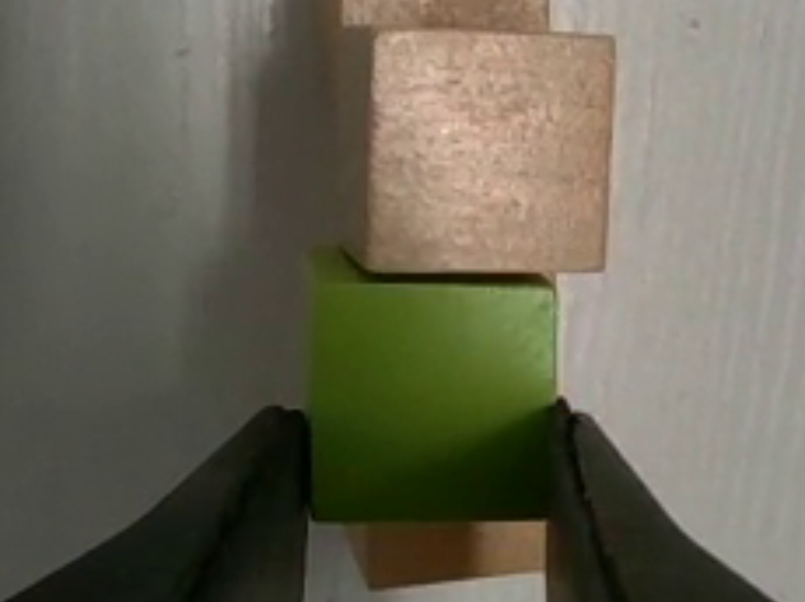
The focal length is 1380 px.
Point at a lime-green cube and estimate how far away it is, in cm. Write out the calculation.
Position in the image: (432, 365)
Edges: (313, 385), (554, 385)
Size in the image = 554 − 313 = 241 px
True size ≈ 2.4 cm
Distance = focal length × true size ÷ size in the image = 1380 × 2.4 ÷ 241 = 13.7 cm
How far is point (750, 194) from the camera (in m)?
0.196
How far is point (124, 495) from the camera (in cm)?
18.2
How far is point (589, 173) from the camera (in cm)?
13.7
